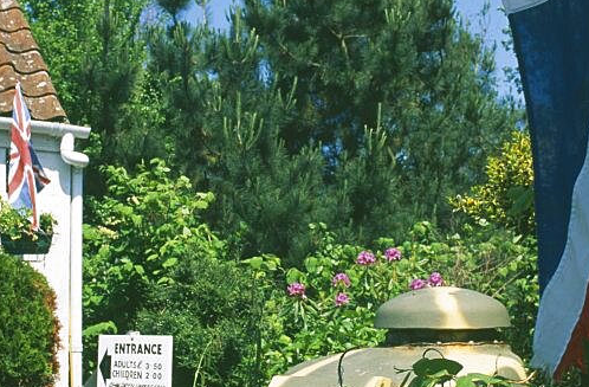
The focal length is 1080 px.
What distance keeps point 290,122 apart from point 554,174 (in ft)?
40.5

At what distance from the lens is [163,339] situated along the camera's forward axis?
6.02 metres

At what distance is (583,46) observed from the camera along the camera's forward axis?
262cm

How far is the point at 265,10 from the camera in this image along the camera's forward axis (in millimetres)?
14841

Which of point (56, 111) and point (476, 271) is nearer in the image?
point (56, 111)

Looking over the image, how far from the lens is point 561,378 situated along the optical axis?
2.68 metres

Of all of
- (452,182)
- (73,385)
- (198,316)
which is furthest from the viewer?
(452,182)

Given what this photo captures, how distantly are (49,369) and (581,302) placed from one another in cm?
491

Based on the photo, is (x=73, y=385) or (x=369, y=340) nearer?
(x=73, y=385)

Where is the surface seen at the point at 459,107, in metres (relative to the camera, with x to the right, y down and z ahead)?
(2.33, -1.22, 15.37)

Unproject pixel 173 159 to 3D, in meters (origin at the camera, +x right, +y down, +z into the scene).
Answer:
(-1.48, -0.42, 13.15)

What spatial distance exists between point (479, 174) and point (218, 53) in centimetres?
425

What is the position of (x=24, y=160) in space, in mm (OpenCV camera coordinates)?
(-1737, -213, 6904)

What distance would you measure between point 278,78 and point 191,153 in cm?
207

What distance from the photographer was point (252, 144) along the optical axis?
12.9 m

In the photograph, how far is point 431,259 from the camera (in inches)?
449

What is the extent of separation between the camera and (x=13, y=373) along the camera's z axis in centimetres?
661

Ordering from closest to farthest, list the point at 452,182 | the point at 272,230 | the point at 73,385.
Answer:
the point at 73,385, the point at 272,230, the point at 452,182

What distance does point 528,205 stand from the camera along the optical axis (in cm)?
344

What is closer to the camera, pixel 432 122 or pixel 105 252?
pixel 105 252

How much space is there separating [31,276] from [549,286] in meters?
4.89

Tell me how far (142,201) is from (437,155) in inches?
209

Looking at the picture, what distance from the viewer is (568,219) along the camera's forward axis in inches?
106
